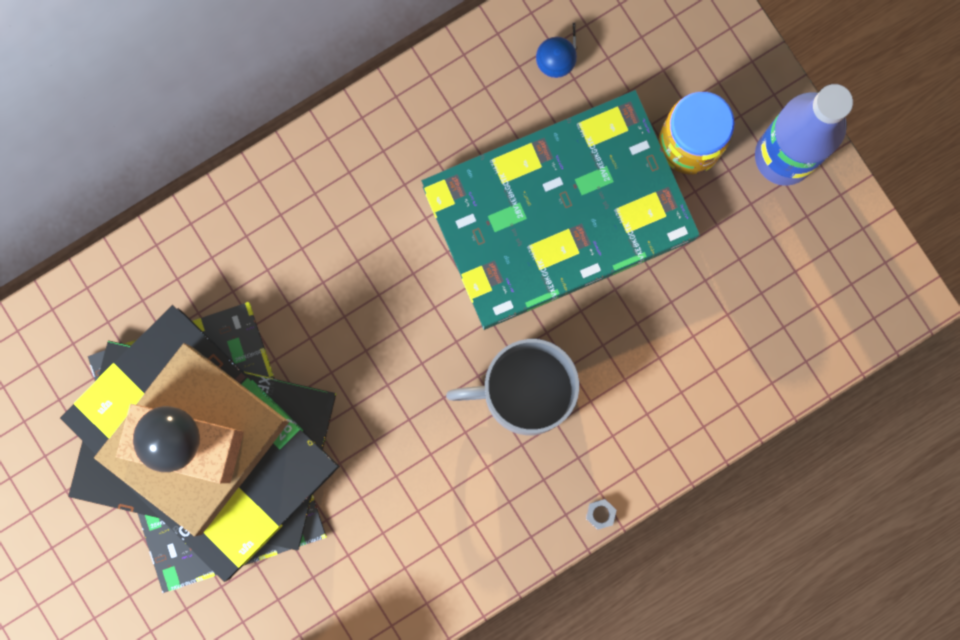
the mug located at <527, 387> z-depth - 5 ft
range to the point at <339, 440> - 5 ft
camera-to-point at <655, 414> distance - 5 ft
